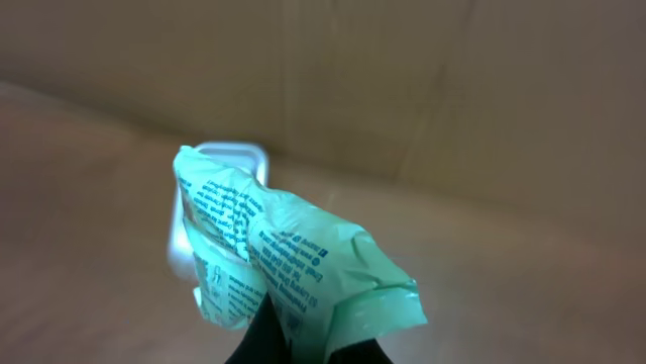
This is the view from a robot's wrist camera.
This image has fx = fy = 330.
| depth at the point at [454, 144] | 345 mm |
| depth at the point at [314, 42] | 281 mm |
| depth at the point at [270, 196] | 100 mm |
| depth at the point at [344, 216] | 421 mm |
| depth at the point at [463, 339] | 352 mm |
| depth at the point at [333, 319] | 68 mm |
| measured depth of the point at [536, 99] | 280 mm |
